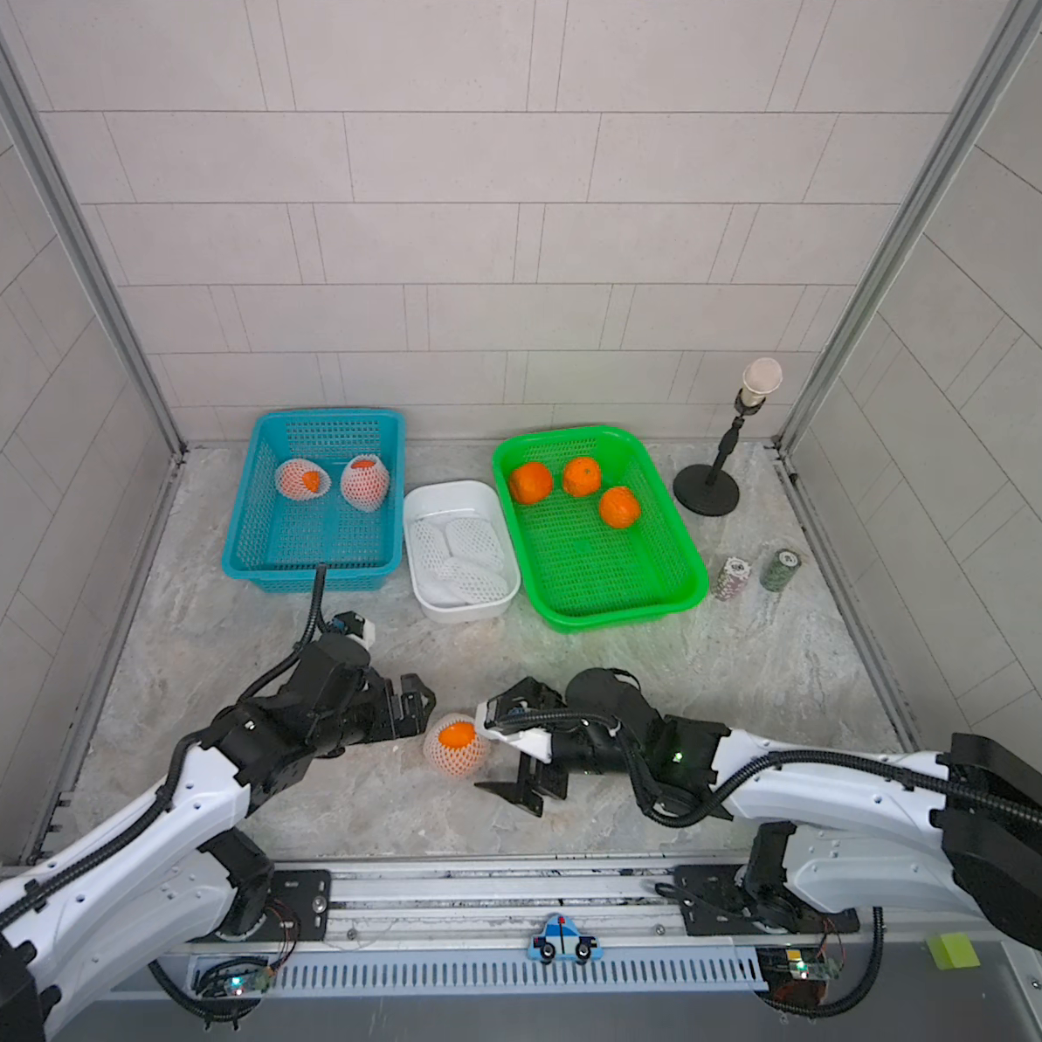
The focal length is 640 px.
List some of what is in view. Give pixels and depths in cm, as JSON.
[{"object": "netted orange middle right", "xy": [582, 476], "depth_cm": 109.6}, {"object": "netted orange near right", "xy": [531, 482], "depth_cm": 108.1}, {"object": "netted orange back right", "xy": [364, 479], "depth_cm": 106.5}, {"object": "black stand with bulb", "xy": [711, 490], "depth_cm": 113.4}, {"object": "netted orange back left", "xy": [302, 473], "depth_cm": 107.6}]
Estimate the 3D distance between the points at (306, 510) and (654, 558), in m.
0.589
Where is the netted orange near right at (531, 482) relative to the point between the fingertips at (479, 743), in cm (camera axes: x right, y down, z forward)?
9.8, -31.7, 31.5
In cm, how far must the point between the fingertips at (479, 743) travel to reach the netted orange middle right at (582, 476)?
50.1
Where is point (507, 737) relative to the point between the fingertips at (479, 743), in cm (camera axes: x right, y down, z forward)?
2.4, -4.5, -9.9
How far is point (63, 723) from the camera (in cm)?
91.0
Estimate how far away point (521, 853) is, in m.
0.784
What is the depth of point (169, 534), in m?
1.081
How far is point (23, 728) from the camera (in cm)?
82.2
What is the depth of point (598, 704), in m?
0.615
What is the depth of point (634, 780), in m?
0.599
